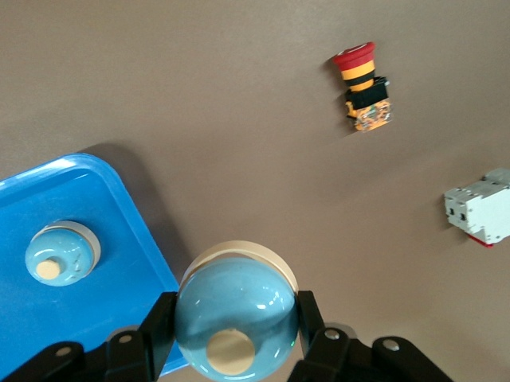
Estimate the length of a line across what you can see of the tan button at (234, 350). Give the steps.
True size ≈ 1.9 cm
Edges: (208, 359), (252, 345)
Size in the image = sqrt((252 - 208)^2 + (359 - 345)^2) = 46 px
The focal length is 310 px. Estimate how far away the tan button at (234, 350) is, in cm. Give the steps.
Depth = focal length * true size / size in the image = 310 * 1.9 / 46 = 12.8 cm
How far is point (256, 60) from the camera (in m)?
0.294
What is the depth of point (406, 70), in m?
0.315
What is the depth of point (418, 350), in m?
0.102
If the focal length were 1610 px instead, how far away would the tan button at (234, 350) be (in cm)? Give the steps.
Depth = focal length * true size / size in the image = 1610 * 1.9 / 46 = 66.5 cm
